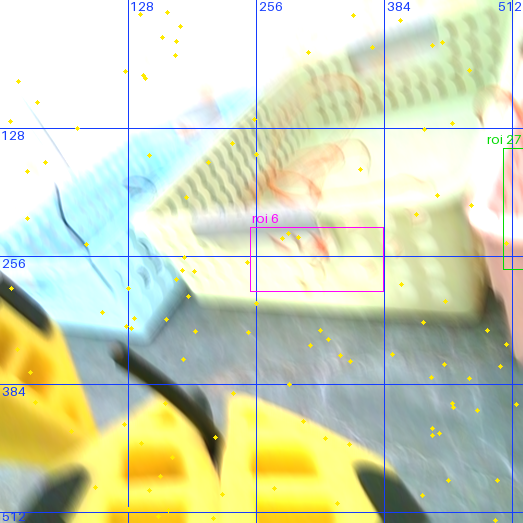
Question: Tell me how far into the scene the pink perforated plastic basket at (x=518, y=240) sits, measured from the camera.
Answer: The camera is 12.9 centimeters from the pink perforated plastic basket at (x=518, y=240).

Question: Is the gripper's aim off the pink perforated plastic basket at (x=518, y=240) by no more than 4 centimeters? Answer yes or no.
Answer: no

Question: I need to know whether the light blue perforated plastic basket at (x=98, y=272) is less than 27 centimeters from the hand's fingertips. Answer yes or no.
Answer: yes

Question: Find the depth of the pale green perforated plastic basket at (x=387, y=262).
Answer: About 20.6 centimeters.

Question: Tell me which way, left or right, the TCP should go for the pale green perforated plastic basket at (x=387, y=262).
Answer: The answer is right.

